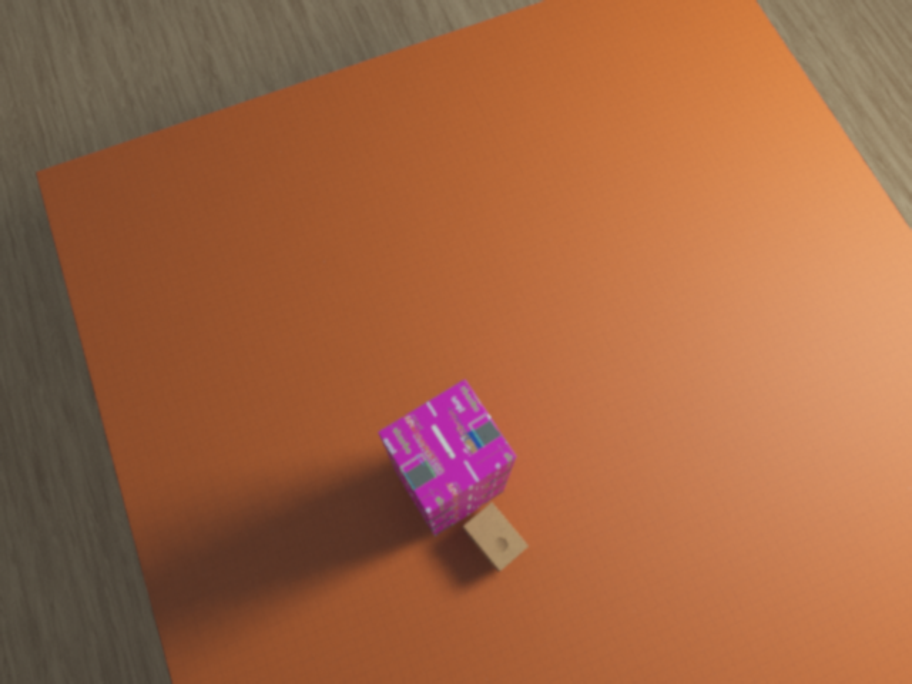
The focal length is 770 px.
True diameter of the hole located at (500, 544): 1.6 cm
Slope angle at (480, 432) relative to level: 0 degrees
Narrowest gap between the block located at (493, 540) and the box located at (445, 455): 0.6 cm
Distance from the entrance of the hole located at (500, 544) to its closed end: 0.4 cm
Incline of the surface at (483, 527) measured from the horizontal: 0 degrees
